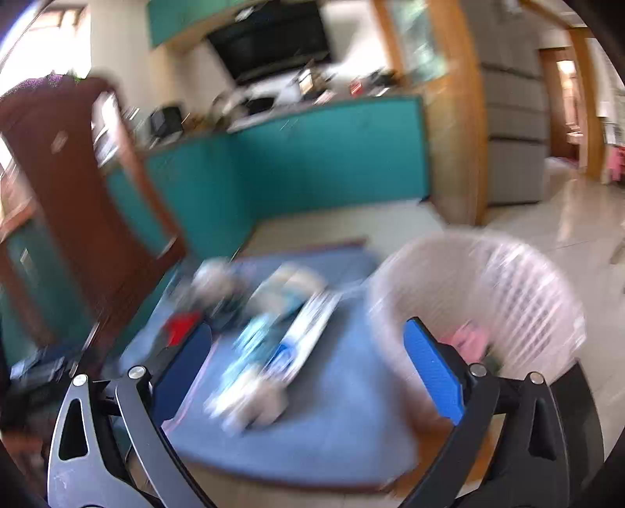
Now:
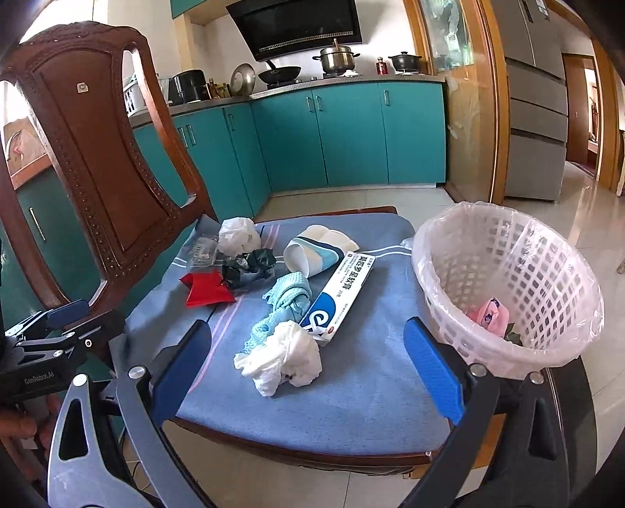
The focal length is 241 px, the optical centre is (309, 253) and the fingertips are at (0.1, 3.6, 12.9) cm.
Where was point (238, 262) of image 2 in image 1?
[213, 306]
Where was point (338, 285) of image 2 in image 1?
[302, 328]
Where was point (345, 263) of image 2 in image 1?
[309, 306]
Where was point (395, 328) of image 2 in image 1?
[357, 365]
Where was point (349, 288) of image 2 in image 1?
[311, 330]
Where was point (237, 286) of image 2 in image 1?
[213, 329]
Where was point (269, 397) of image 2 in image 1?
[239, 433]
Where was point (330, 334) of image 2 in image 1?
[293, 374]
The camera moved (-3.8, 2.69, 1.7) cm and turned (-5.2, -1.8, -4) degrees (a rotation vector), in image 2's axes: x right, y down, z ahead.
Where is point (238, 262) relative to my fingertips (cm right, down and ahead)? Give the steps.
In image 1: (213, 306)
Lens distortion: too large to triangulate
Depth ≈ 31.7 cm
Right of the camera ≈ -9.6 cm
Down from the camera ≈ 1.1 cm
Offset = (right, down, depth) - fingertips = (-9.6, 1.1, 31.7) - (0.1, 3.6, 12.9) = (-9.7, -2.5, 18.8) cm
Is that point where the fingertips would close? no
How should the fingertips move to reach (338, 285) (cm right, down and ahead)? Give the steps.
In image 1: (302, 328)
Lens distortion: small
Corrected for the turn = (302, 328) rotated by (5.2, 1.8, 4) degrees = (305, 304)
Parallax in x = 305 - 338 = -33 px
Pixels from centre = 305 - 309 = -4 px
Depth = (focal length · move right - pixels from centre · move ahead) / parallax = (241 · (-3.8) - (-4) · 1.7) / (-33) = (-915.8 - (-6.8)) / (-33) = -909 / (-33) = 27.5 cm
Right of the camera = (x - centre x) · depth / focal length = (338 - 309) · 27.5 / 241 = 3.3 cm
Down from the camera = (y - centre y) · depth / focal length = (285 - 253) · 27.5 / 241 = 3.7 cm
Offset = (right, down, depth) - fingertips = (3.3, 3.7, 27.5) - (0.1, 3.6, 12.9) = (3.2, 0.1, 14.6) cm
Is that point where the fingertips would close? no
